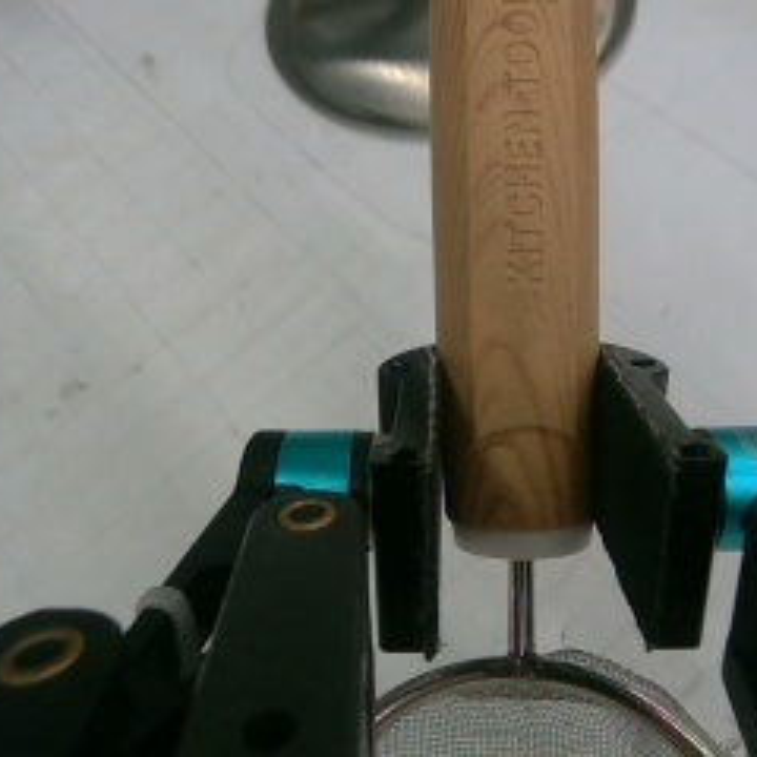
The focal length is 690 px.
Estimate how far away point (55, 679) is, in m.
0.050
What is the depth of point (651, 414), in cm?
8.0
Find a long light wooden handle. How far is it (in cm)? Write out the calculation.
Pixel: (512, 45)
Edge pixels: (438, 279), (595, 277)
Apparent span = sqrt((595 - 438)**2 + (279 - 277)**2) = 157 px
Physical span ~ 2.2 cm
Depth = focal length * physical span / apparent span = 690 * 2.2 / 157 = 9.7 cm
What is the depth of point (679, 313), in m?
0.210
